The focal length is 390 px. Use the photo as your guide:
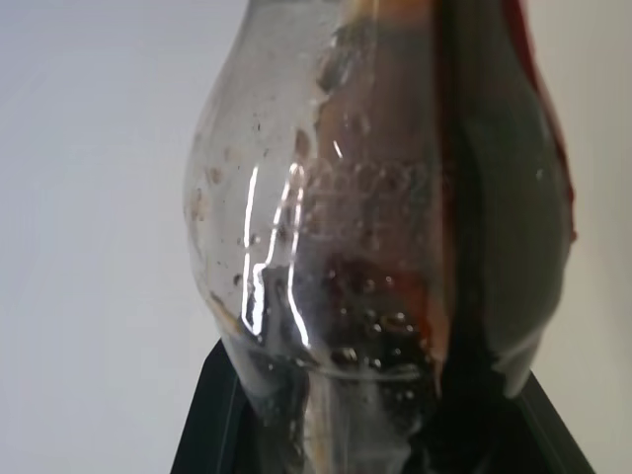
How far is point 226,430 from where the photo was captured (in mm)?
59

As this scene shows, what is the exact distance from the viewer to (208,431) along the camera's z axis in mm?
61

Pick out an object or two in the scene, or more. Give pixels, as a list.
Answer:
- bottle [375,227]

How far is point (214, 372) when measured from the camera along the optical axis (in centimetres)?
7.0

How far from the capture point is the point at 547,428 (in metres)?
0.067

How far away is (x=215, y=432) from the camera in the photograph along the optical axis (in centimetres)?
6.0
